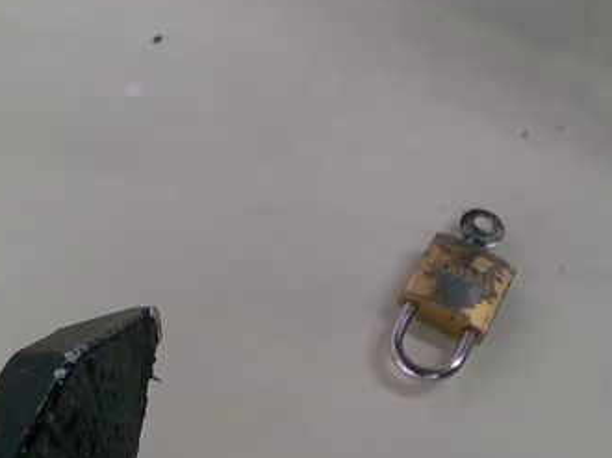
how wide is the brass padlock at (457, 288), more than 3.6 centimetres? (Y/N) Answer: N
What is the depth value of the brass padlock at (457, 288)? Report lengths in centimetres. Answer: About 18.6 centimetres
